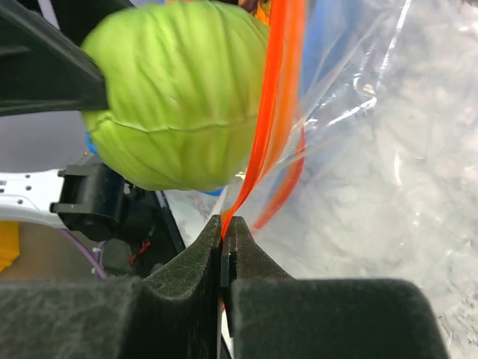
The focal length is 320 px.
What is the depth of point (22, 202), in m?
0.376
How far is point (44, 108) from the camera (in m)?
0.132
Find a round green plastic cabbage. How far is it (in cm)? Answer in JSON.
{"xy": [177, 52], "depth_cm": 11.5}
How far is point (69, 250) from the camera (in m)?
0.583
